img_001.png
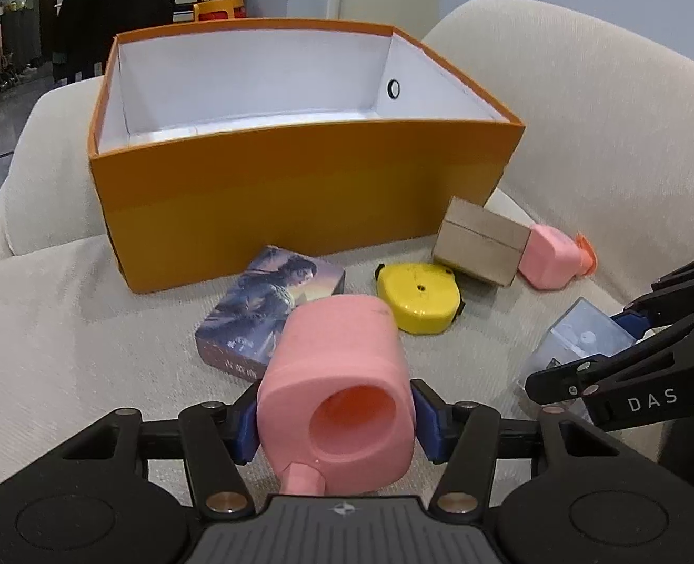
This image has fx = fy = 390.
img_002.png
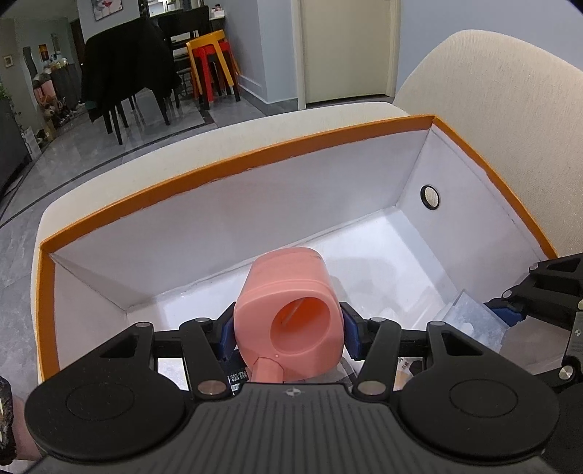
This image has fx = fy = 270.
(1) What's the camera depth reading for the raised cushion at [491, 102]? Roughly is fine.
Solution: 256 millimeters
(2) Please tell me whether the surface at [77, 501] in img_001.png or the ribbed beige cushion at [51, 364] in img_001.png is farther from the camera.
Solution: the ribbed beige cushion at [51, 364] in img_001.png
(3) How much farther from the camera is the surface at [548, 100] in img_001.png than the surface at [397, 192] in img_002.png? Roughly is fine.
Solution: 155 millimeters
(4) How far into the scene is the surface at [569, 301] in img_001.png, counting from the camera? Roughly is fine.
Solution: 291 millimeters
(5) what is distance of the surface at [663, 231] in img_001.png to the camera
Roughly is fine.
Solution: 297 millimeters
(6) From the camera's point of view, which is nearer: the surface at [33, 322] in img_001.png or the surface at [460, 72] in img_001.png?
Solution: the surface at [33, 322] in img_001.png
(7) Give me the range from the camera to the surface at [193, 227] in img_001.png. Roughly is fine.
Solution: 214 millimeters
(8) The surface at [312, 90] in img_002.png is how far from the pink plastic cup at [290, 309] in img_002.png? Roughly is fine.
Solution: 1815 millimeters
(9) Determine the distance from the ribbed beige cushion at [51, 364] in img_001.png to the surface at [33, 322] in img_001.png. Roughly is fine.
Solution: 47 millimeters
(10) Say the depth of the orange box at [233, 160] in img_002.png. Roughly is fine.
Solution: 140 millimeters
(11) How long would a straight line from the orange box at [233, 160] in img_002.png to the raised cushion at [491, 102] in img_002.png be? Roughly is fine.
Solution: 351 millimeters
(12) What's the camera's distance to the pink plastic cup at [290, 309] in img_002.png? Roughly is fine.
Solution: 118 millimeters
